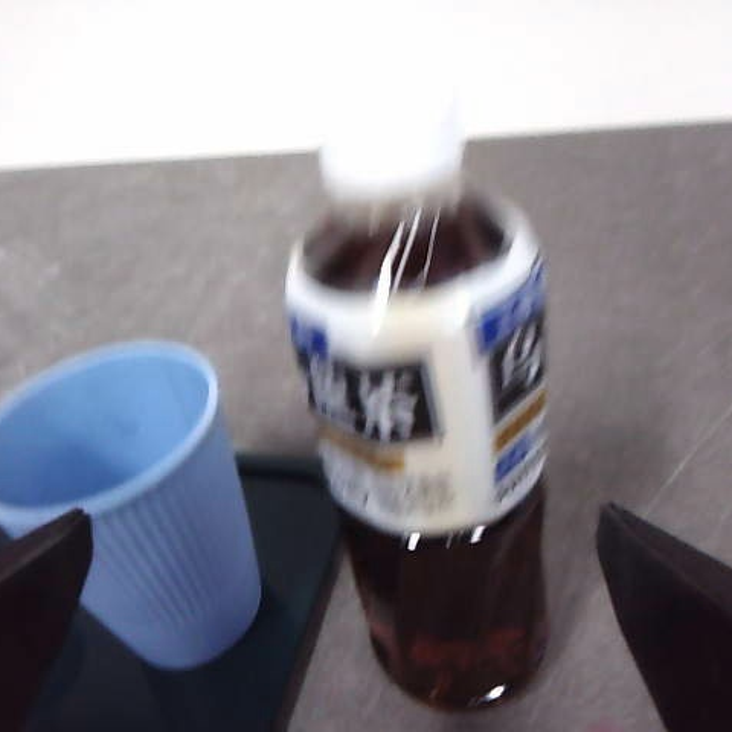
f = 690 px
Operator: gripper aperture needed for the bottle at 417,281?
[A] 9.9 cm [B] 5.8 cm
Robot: B
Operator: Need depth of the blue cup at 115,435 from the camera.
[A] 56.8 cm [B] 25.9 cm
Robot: B
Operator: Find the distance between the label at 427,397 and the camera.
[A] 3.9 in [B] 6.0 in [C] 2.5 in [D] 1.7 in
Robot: B
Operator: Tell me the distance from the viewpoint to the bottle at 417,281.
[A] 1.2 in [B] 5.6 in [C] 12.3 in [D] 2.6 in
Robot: B
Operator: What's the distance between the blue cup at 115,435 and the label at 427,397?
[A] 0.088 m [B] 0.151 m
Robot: B
